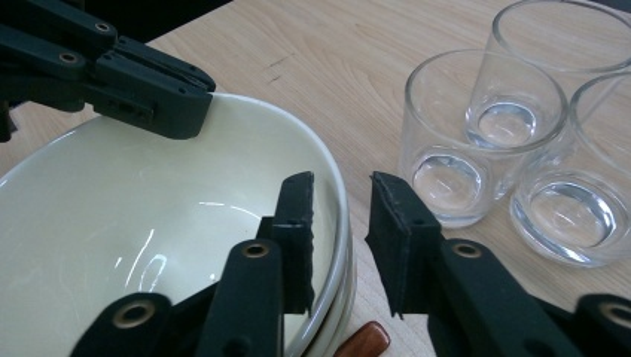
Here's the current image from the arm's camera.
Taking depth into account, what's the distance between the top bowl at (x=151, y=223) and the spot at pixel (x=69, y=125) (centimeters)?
It's about 22.7 centimeters.
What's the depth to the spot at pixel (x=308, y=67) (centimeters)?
It's about 31.8 centimeters away.
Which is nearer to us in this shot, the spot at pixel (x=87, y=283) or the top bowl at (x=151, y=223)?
The spot at pixel (x=87, y=283) is the nearer one.
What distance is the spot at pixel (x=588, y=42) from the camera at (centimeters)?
Estimated at 18.8 centimeters.
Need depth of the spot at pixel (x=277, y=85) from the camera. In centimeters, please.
30.7 centimeters from the camera.
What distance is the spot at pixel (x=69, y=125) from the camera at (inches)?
Maybe 12.2 inches.
